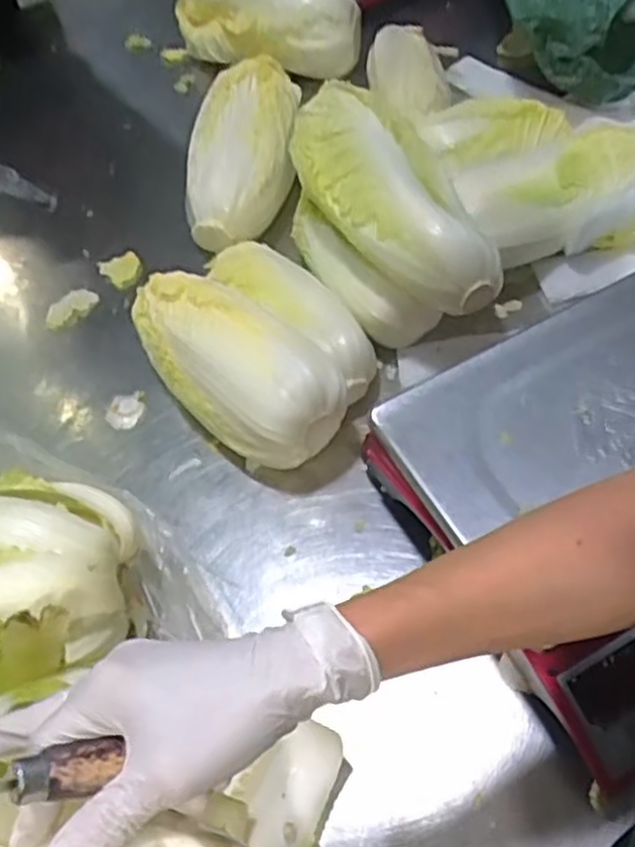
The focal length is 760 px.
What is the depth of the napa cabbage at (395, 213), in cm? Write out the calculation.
Edges: (303, 103), (478, 307)
Real size ≈ 23.6 cm
Size in the image = sqrt((478 - 303)^2 + (307 - 103)^2) = 269 px
Distance = focal length * real size / size in the image = 760 * 23.6 / 269 = 66.7 cm
